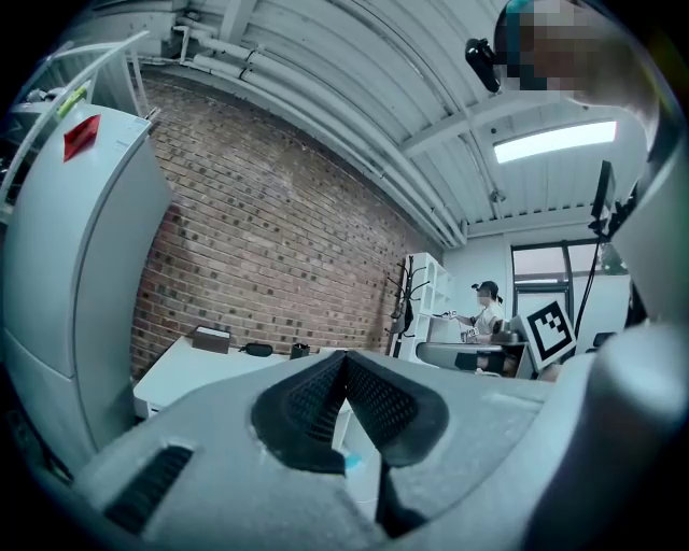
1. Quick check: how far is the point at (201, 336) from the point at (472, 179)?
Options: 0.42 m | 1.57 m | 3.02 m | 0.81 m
3.02 m
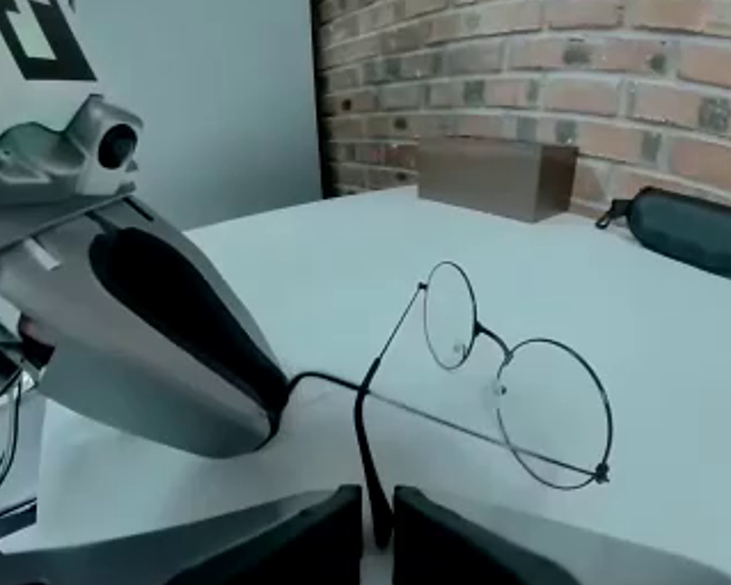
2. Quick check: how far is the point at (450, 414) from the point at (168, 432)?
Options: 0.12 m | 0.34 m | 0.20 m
0.12 m
